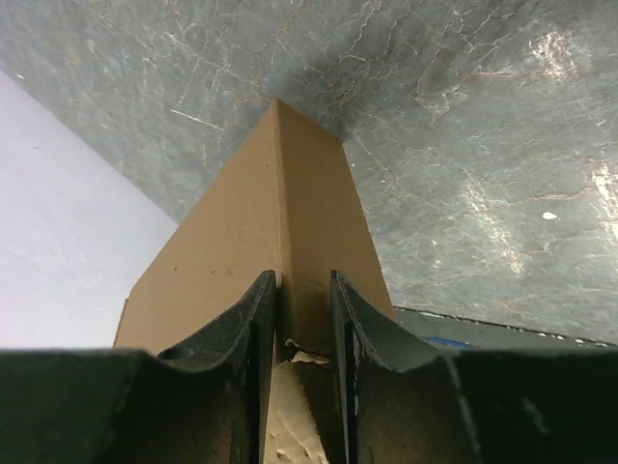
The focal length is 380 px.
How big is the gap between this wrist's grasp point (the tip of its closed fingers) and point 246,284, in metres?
0.03

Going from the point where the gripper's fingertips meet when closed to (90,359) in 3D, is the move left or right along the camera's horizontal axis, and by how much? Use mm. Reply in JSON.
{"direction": "left", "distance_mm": 17}

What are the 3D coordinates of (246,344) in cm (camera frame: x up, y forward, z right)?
(-2.4, 8.2, -1.3)

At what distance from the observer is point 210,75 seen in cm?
30.2

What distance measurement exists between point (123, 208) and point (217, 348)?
74.2cm

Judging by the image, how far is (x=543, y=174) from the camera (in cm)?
21.0

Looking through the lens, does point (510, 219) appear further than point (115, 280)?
No

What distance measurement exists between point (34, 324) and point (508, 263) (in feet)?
2.42

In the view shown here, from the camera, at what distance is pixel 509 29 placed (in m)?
0.16

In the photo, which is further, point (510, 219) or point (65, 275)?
point (65, 275)

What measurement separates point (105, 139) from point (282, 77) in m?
0.42

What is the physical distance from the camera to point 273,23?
8.97 inches

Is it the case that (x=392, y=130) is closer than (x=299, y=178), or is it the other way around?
(x=299, y=178)

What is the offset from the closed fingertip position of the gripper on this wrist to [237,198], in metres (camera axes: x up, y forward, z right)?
(0.038, 0.069, -0.038)

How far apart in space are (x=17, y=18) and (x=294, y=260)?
0.47m

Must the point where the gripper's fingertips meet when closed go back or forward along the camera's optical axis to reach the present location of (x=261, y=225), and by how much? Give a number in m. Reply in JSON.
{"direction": "forward", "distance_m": 0.028}

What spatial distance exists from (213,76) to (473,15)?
0.662 feet

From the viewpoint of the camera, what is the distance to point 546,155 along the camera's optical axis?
0.656 feet

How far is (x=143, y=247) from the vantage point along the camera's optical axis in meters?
0.76

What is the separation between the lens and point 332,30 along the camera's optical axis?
0.21 meters

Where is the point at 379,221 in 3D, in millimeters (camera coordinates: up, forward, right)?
(10, 339, 64)

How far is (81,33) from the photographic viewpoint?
35.6 cm

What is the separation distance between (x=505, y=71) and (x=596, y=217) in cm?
10.4

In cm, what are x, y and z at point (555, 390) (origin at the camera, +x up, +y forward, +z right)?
(-1.3, 3.2, 2.1)

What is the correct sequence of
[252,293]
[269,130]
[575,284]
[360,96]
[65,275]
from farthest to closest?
[65,275] > [575,284] > [360,96] > [269,130] > [252,293]

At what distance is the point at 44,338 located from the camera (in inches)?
25.94

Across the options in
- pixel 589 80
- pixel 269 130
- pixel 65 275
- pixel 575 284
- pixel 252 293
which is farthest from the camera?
pixel 65 275
